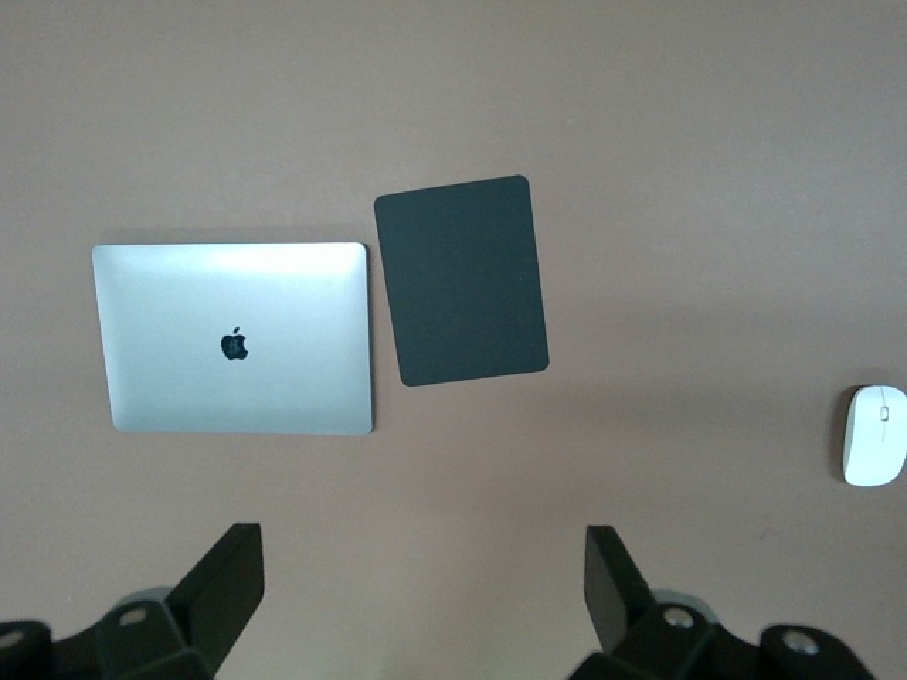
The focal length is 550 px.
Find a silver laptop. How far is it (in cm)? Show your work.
Pixel: (228, 339)
Edges: (102, 341), (368, 338)
Apparent span = sqrt((368 - 102)^2 + (341 - 338)^2) = 266 px
Physical span: about 30.6 cm
Depth = focal length * physical span / apparent span = 550 * 30.6 / 266 = 63.3 cm
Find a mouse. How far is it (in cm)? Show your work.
Pixel: (876, 417)
Edges: (875, 386), (875, 485)
Apparent span = 485 - 386 = 99 px
Physical span: about 11.0 cm
Depth = focal length * physical span / apparent span = 550 * 11.0 / 99 = 61.1 cm
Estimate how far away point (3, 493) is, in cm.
66.0
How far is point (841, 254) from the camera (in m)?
0.56
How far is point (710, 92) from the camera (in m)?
0.54
